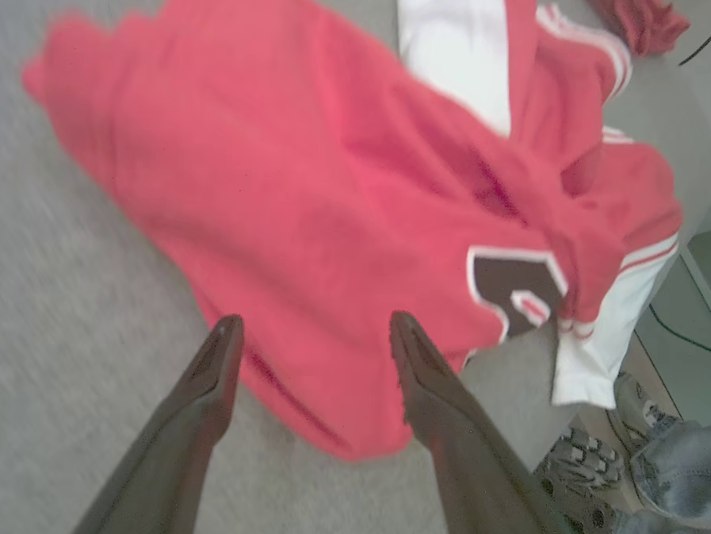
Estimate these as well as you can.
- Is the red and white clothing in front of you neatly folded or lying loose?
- It is lying loose and crumpled on the grey surface.
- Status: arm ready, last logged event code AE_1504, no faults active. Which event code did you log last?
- AE_1504
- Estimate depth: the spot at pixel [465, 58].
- 190 millimetres.
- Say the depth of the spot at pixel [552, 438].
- 237 millimetres.
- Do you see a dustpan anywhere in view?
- No, there isn't one.
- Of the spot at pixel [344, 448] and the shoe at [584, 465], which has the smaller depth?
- The spot at pixel [344, 448].
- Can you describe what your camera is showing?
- My two dark gripper fingers are over a grey surface with red and white clothing spread on it, and part of someone in jeans is visible at the lower right.
